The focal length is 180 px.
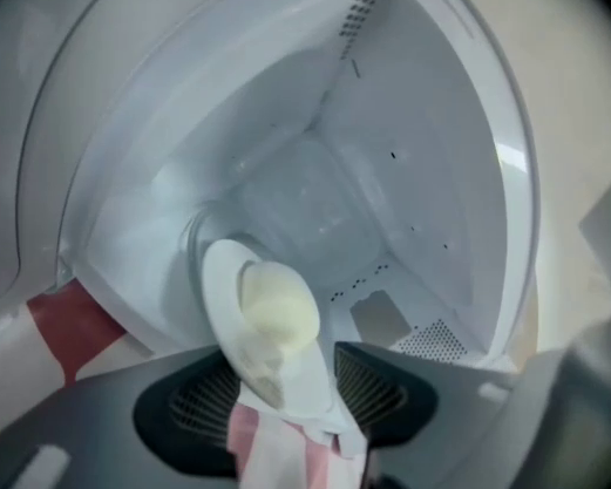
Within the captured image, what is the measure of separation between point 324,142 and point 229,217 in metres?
0.197

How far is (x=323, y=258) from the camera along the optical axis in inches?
14.00

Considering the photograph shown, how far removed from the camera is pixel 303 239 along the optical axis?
338mm

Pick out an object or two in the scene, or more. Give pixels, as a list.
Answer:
- white dish (260,321)

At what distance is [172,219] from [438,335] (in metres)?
0.311

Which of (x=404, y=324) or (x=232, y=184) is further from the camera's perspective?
(x=232, y=184)

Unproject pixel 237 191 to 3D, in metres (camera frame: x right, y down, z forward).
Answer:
(-0.113, -0.091, 0.280)

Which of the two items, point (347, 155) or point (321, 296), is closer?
point (347, 155)

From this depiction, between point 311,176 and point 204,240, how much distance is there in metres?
0.217

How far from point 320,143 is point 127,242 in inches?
11.52

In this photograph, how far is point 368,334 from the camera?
0.795ft

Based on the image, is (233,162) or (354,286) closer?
(233,162)

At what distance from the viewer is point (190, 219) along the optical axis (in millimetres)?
143

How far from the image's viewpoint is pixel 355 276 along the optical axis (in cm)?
37.0

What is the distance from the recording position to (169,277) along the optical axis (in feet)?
0.314

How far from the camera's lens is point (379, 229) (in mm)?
336

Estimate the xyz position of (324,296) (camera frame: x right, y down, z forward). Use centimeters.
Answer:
(4.1, 10.8, 36.2)

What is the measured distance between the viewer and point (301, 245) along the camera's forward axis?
341 mm
